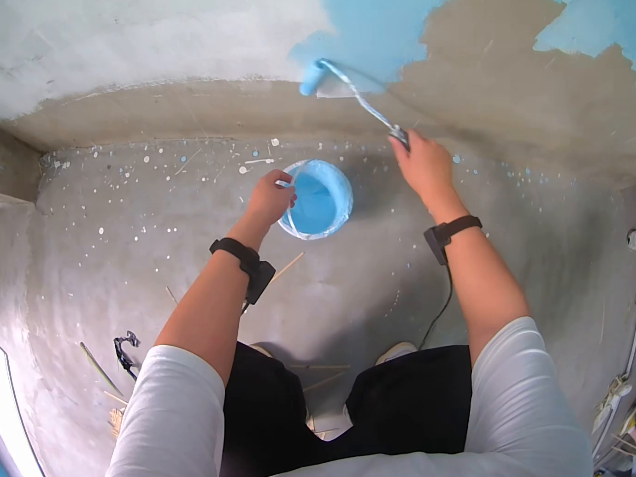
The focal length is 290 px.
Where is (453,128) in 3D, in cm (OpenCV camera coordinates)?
(35.3, -27.5, 63.3)

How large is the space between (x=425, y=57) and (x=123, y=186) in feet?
2.883

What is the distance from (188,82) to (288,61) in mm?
214

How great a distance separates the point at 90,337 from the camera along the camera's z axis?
691 mm

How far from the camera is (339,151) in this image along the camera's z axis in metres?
0.767

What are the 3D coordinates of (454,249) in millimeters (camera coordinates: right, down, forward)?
(206, 21, 396)

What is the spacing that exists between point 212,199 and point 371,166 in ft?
1.491

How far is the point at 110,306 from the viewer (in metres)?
0.710

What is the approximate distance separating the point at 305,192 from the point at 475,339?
1.783 ft

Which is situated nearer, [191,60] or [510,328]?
[510,328]

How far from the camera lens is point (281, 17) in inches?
12.10

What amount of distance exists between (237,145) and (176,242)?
1.077 ft

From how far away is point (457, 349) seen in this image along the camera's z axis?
1.439 ft

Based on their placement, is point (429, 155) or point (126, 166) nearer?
point (429, 155)

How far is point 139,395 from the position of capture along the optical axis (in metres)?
0.204

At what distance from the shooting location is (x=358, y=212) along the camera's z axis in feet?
2.559

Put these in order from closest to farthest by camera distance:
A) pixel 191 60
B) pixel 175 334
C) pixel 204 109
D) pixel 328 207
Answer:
pixel 175 334 → pixel 191 60 → pixel 204 109 → pixel 328 207

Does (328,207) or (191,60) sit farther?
(328,207)

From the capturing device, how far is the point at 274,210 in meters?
0.447

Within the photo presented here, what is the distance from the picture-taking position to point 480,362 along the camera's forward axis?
28.4 centimetres

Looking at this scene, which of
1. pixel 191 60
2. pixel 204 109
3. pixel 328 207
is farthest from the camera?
pixel 328 207

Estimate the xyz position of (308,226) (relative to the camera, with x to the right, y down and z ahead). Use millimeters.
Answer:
(-25, -32, 732)

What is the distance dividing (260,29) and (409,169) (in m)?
0.334
